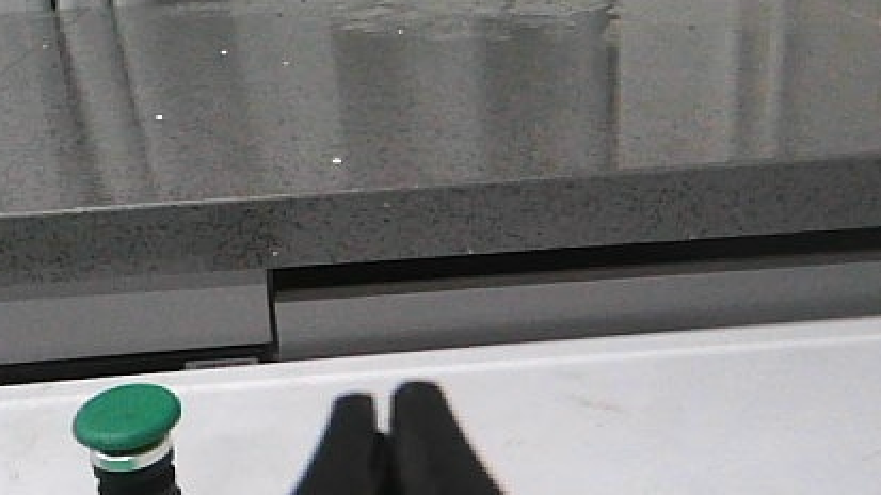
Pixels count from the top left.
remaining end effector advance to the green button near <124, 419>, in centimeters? approx. 22.7 cm
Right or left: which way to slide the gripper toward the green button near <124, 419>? left
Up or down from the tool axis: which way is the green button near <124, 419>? down
